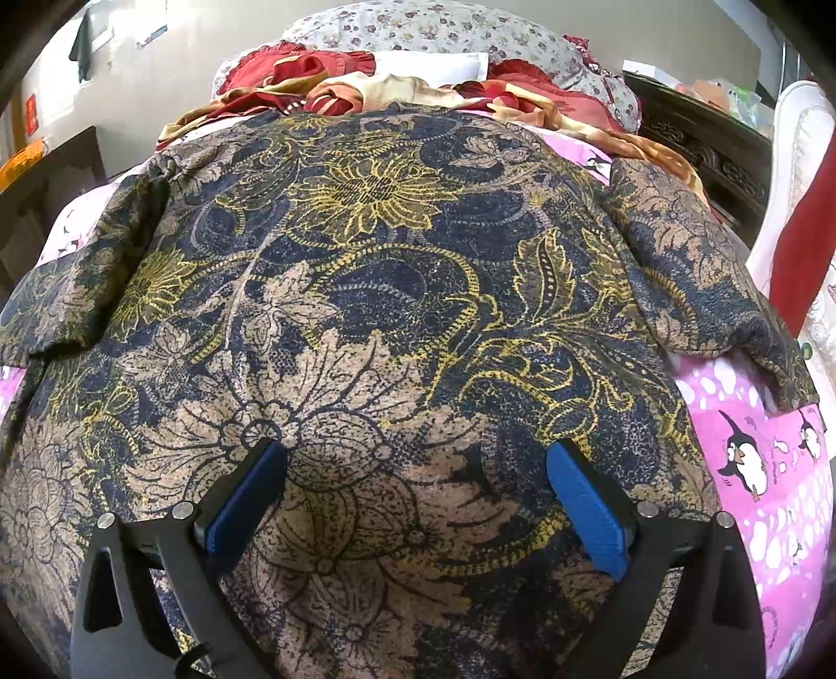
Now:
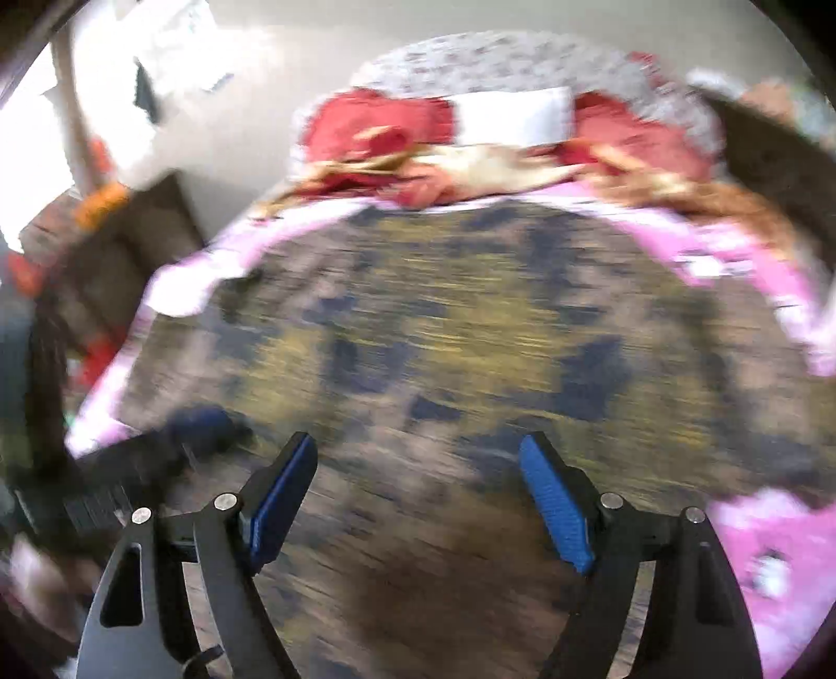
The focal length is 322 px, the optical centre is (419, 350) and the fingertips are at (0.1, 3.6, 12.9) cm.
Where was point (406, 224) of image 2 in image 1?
[302, 119]
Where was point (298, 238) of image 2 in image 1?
[194, 141]
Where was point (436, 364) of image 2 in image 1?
[312, 210]
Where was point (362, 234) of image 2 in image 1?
[257, 129]
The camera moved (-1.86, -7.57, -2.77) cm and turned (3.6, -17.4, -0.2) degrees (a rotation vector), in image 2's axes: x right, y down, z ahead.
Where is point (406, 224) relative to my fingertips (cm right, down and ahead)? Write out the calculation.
In image 1: (302, 119)
Lens distortion: too large to triangulate
Depth ≈ 27.7 cm
Right of the camera ≈ -1.2 cm
Down from the camera ≈ -11.5 cm
From the fingertips = (right, down, depth) - fingertips = (-1.2, -11.5, 27.7) - (0.1, 3.6, 12.9) = (-1.3, -15.1, 14.8) cm
Would closing now pinch that exact spot? no
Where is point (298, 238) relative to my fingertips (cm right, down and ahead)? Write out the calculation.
In image 1: (194, 141)
Lens distortion: too large to triangulate
Depth ≈ 30.8 cm
Right of the camera ≈ -12.7 cm
Down from the camera ≈ -11.8 cm
From the fingertips = (right, down, depth) - fingertips = (-12.7, -11.8, 30.8) - (0.1, 3.6, 12.9) = (-12.8, -15.4, 17.9) cm
Would closing now pinch that exact spot? no
